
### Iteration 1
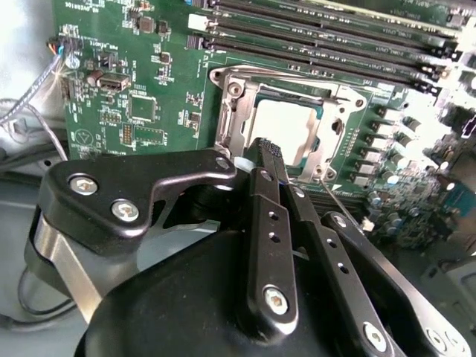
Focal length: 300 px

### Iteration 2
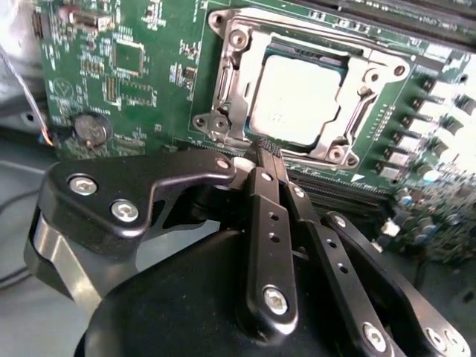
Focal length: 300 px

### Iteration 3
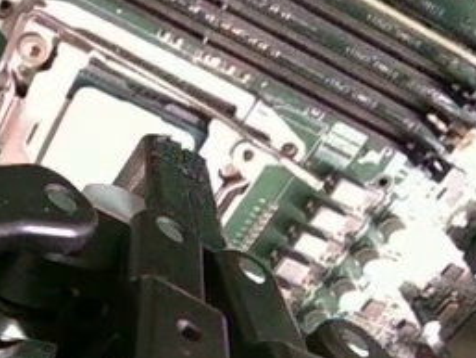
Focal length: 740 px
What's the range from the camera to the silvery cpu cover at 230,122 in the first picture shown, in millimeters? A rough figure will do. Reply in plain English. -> The range from the camera to the silvery cpu cover at 230,122 in the first picture shown is 193 millimetres.
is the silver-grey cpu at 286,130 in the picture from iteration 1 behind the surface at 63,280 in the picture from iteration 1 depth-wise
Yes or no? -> Yes.
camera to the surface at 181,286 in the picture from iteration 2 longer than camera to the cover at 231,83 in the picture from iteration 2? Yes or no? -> No.
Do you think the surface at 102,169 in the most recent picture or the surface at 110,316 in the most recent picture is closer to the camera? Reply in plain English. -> Comparing the surface at 102,169 in the most recent picture with the surface at 110,316 in the most recent picture, the nearer to the camera is the surface at 110,316 in the most recent picture.
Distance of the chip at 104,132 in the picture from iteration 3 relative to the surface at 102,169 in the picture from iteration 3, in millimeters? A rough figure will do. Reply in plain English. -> The direct distance between the surface at 102,169 in the picture from iteration 3 and the chip at 104,132 in the picture from iteration 3 works out to 12 millimetres.
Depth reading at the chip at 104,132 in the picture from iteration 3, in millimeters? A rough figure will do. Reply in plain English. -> The chip at 104,132 in the picture from iteration 3 lies at roughly 211 millimetres from the camera.
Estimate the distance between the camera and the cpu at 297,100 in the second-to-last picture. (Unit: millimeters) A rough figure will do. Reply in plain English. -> The distance between the lens and the cpu at 297,100 in the second-to-last picture is 154 millimetres.
